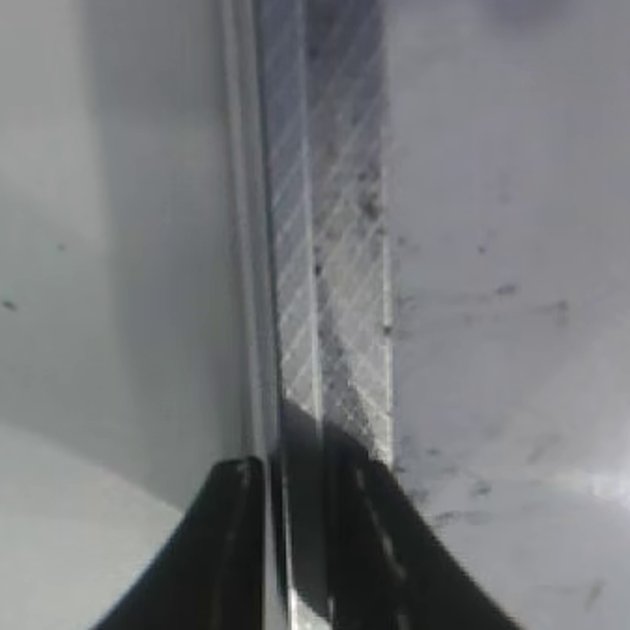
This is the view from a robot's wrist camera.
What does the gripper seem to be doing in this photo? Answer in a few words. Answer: Reaching for or gripping a thin edge
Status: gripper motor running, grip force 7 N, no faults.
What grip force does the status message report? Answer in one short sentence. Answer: The reported grip force is 7 N.
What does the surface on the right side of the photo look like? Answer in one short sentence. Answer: It is a pale grey, slightly shiny surface with dark smudges and specks.
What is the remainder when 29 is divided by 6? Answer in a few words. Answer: The remainder is 5
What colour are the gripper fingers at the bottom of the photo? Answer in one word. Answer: Black
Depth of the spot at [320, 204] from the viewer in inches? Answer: 4.2 inches
